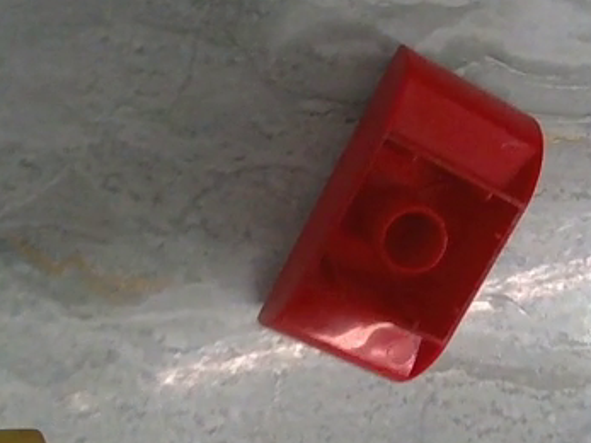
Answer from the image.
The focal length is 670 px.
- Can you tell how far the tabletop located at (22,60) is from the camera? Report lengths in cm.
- 12.9 cm
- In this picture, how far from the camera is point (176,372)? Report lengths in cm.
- 14.9 cm
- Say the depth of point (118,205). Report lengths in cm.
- 13.8 cm
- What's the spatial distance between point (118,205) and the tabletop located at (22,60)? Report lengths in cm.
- 3.3 cm
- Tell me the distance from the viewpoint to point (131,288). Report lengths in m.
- 0.143 m
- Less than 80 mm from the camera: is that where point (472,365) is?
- no
